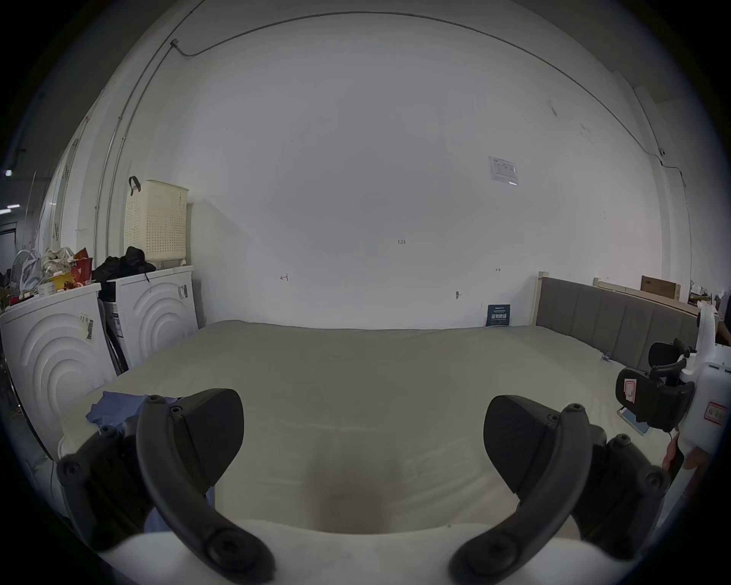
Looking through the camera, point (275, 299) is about 1.16 m away.
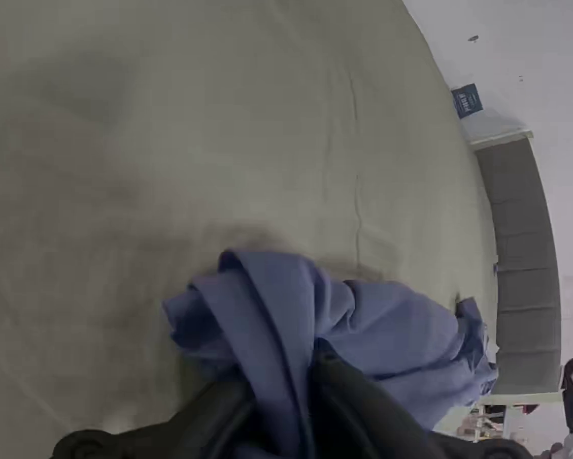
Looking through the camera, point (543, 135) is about 1.05 m away.
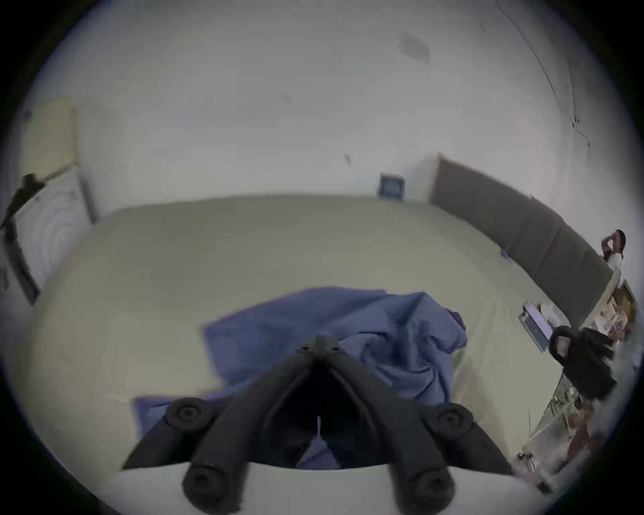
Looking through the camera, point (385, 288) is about 0.39 m away.
